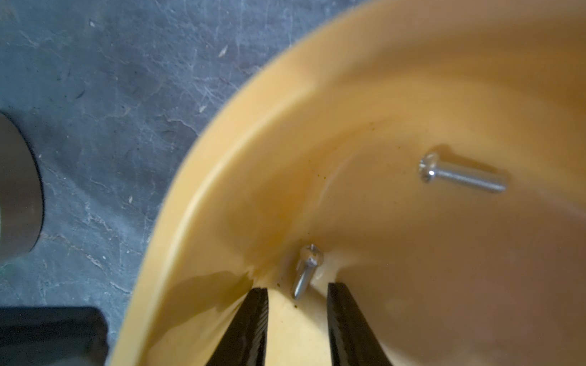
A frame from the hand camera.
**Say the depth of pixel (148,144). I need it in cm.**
I'd estimate 12.2 centimeters.

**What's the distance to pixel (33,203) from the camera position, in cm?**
15.6 centimeters, roughly.

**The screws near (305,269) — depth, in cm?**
9.9 centimeters.

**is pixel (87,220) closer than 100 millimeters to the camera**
Nope

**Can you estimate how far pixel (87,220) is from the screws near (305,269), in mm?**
They're about 138 millimeters apart.

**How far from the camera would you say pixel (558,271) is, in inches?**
2.9 inches, roughly.

